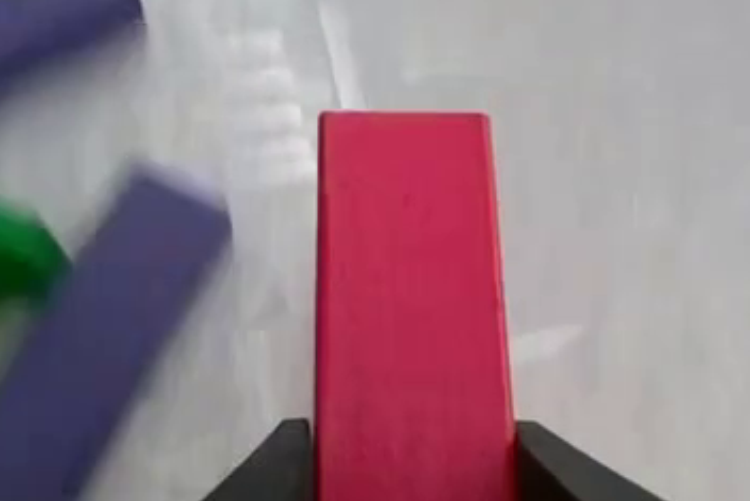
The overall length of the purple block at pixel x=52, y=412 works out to 8 cm.
